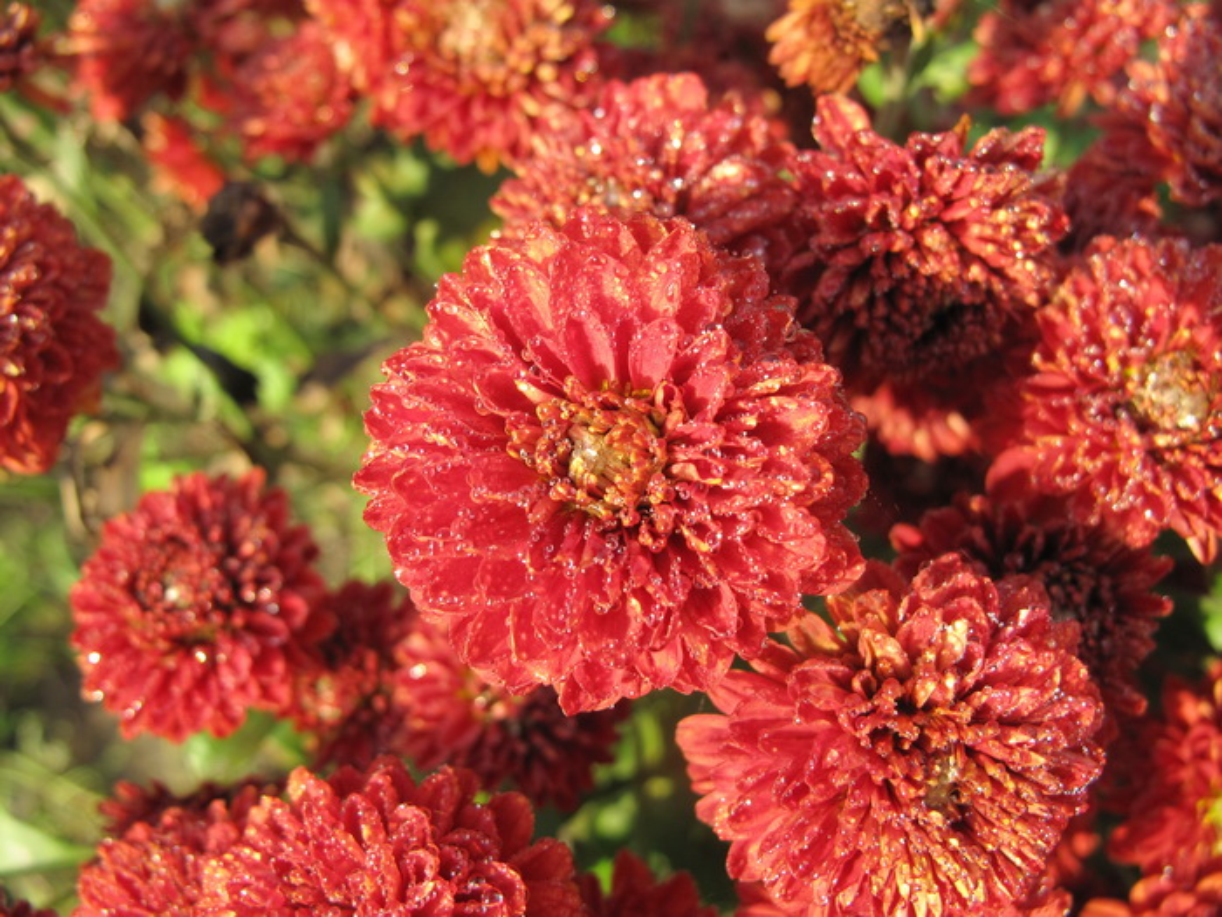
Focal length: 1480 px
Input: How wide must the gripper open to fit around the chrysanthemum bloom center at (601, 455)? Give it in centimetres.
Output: 1.8 cm.
